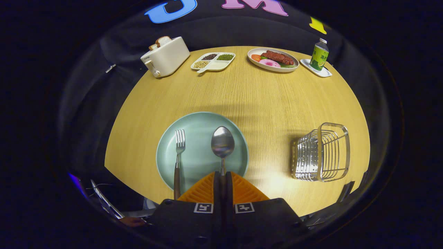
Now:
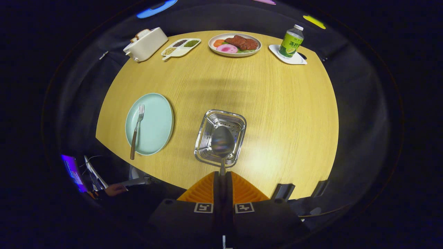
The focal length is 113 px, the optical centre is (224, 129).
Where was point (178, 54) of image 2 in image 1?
[215, 67]
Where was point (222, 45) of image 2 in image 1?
[262, 60]
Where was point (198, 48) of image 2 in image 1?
[236, 62]
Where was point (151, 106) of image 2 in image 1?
[199, 129]
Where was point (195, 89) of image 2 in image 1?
[259, 106]
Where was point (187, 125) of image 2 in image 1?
[263, 150]
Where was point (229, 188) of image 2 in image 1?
on the gripper
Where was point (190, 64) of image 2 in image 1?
[237, 79]
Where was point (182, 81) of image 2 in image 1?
[237, 97]
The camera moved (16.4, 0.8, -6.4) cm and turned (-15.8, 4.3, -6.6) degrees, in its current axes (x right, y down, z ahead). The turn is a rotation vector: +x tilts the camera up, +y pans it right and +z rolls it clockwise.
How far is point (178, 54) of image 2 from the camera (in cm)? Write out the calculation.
Match in image 1: (215, 67)
Lens distortion: too large to triangulate
Estimated depth ≈ 33.3 cm
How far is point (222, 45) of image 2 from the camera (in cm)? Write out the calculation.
Match in image 1: (262, 60)
Lens distortion: too large to triangulate
Estimated depth ≈ 31.2 cm
